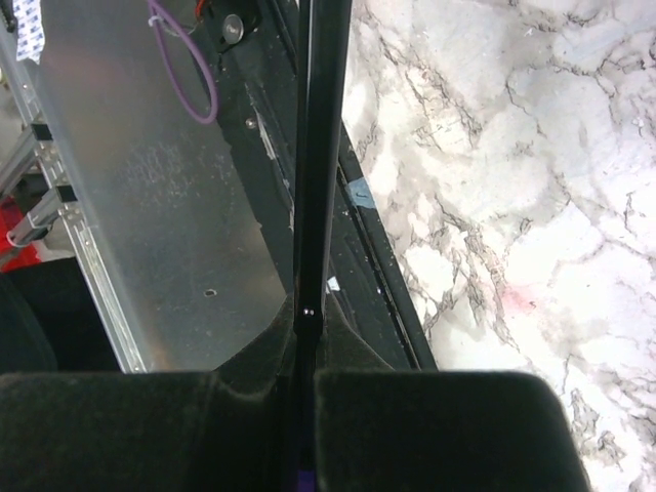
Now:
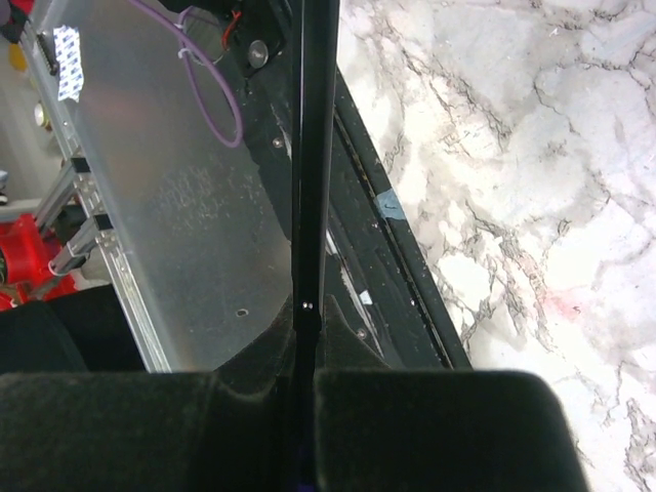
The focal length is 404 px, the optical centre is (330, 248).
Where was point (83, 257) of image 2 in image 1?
[45, 229]
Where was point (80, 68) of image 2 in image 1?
[41, 26]
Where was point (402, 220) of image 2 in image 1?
[372, 209]
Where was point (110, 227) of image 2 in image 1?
[74, 199]
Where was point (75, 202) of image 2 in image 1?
[36, 170]
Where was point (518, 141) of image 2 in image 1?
[488, 139]
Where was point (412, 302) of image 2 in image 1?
[378, 291]
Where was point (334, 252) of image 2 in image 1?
hidden
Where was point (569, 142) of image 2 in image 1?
[536, 144]
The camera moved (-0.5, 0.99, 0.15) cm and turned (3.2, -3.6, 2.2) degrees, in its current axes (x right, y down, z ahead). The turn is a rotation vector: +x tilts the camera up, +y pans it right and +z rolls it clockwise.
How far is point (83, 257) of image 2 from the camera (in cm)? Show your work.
Match in image 1: (45, 229)
Lens distortion: small
Without the rotation = (45, 229) rotated by (-3.2, 3.6, -2.2) degrees = (81, 262)
Shift in y = 262 - 257 = 5 px, too small to triangulate
Depth ≈ 82.3 cm
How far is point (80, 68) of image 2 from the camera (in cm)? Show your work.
Match in image 1: (41, 26)
Lens distortion: small
Without the rotation = (41, 26) rotated by (-3.2, 3.6, -2.2) degrees = (78, 73)
Shift in y = 73 - 68 = 5 px, too small to triangulate
Depth ≈ 69.2 cm
